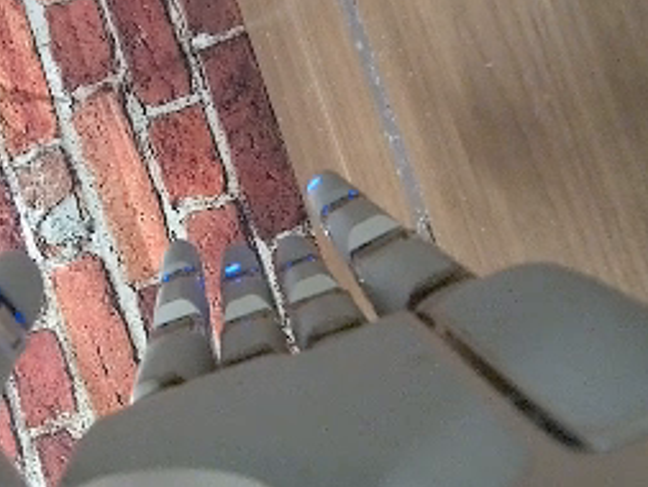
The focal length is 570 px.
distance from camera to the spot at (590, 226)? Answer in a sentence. I'd say 18.9 cm.
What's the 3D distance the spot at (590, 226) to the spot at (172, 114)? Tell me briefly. ~42.1 cm
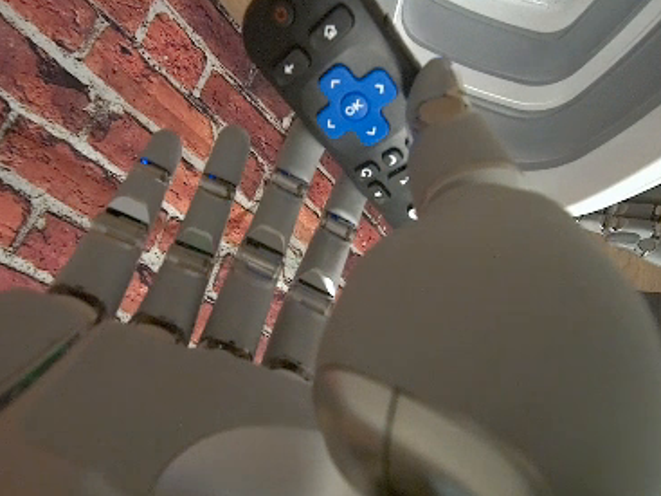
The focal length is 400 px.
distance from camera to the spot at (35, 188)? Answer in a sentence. I'd say 39.1 cm.
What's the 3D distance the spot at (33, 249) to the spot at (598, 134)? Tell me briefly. ~52.8 cm
